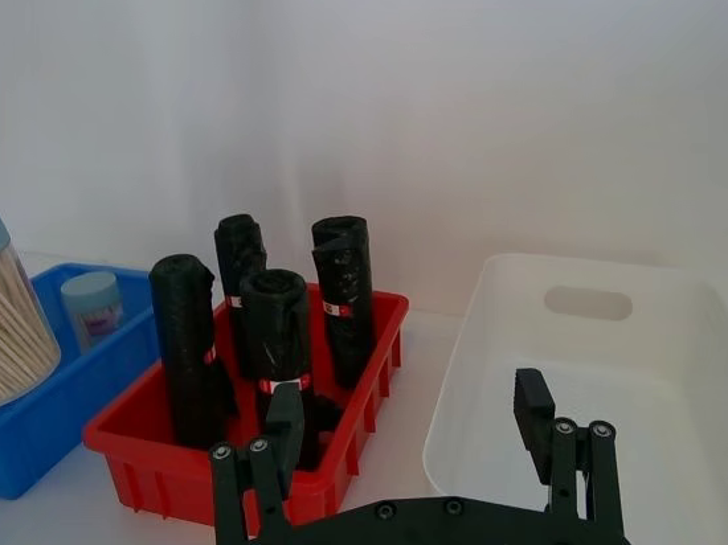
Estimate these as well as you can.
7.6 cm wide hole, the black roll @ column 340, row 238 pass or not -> Yes
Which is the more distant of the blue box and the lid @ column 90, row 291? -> The lid
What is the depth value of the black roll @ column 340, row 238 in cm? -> About 42.5 cm
